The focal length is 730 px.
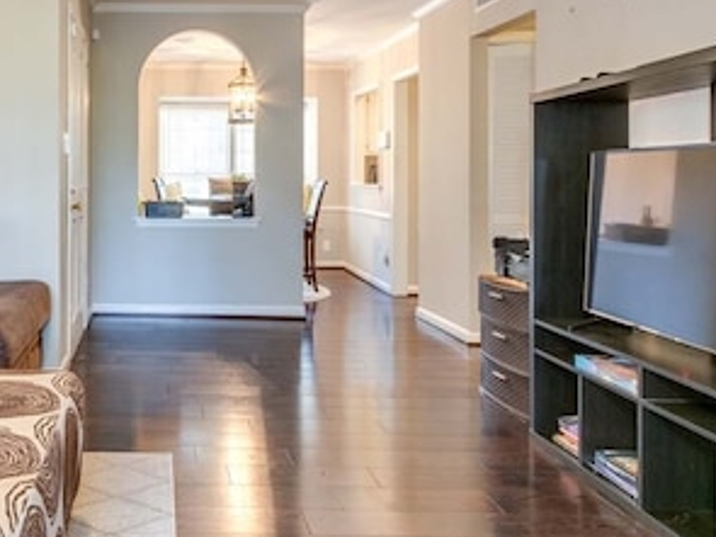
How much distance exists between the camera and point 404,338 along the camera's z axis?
538 centimetres

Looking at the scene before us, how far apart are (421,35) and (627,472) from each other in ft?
13.2

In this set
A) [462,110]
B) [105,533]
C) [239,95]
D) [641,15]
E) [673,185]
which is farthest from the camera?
[239,95]

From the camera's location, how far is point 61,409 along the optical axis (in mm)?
2033

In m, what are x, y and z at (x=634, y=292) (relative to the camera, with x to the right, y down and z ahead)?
(0.96, 0.07, 2.93)

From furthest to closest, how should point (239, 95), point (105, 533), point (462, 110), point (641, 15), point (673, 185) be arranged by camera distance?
point (239, 95) → point (462, 110) → point (641, 15) → point (673, 185) → point (105, 533)

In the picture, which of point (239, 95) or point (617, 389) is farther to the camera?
point (239, 95)

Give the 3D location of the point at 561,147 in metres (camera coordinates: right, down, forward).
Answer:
(0.82, -0.52, 3.27)

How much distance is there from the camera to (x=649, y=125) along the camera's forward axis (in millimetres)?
3331

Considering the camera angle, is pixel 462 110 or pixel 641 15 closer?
pixel 641 15

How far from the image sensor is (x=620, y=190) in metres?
2.99

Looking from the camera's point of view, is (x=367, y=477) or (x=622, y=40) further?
(x=622, y=40)

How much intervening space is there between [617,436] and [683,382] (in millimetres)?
653

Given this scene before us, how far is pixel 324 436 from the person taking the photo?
3349 millimetres

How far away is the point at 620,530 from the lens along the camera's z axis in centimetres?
272

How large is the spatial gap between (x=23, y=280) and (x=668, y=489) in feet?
9.65

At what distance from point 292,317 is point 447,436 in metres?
2.57

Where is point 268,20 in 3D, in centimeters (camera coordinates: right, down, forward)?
(-70, -194, 554)

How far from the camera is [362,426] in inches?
138

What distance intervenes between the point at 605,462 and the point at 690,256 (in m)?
0.83

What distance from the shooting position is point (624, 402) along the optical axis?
3124mm

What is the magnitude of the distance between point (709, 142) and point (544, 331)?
1040 millimetres

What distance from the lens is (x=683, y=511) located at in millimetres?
2794
